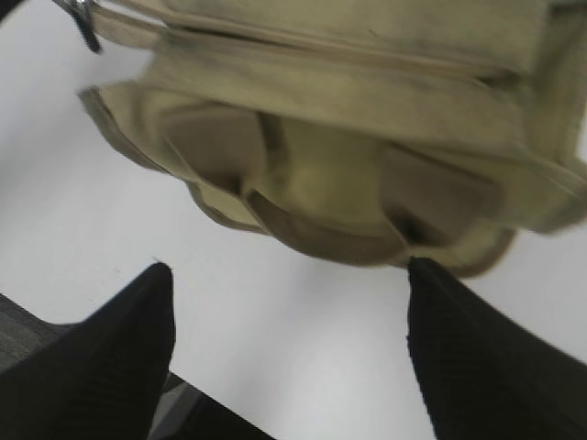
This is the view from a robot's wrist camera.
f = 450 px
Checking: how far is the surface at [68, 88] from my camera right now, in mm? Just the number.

482

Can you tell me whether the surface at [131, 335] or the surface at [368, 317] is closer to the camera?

surface at [131, 335]

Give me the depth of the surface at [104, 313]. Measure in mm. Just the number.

92

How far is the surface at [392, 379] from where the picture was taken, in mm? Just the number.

390

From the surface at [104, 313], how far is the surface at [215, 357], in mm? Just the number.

350

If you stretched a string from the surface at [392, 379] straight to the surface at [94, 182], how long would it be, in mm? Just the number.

343

